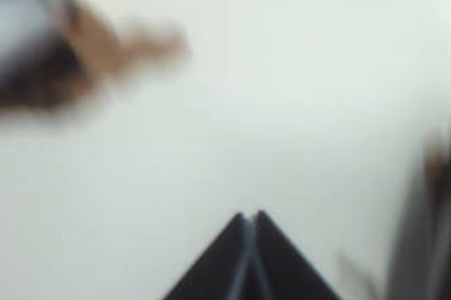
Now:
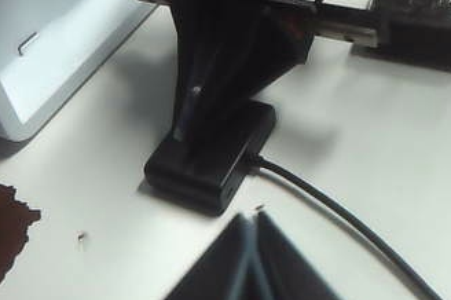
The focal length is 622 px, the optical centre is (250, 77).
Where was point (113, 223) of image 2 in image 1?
out of view
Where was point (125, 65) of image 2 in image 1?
out of view
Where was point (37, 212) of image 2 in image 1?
out of view
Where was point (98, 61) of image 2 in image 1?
out of view
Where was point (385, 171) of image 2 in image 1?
out of view
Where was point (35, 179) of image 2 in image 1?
out of view
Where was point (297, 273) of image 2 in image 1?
on the gripper
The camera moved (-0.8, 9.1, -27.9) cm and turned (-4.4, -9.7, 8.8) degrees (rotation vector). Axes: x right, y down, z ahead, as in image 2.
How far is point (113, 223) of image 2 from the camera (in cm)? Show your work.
Same point in image 1: out of view, so can't triangulate
Depth by eye ≈ 34.8 cm
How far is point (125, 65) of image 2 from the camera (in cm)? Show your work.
Same point in image 1: out of view, so can't triangulate
Depth by eye ≈ 44.4 cm
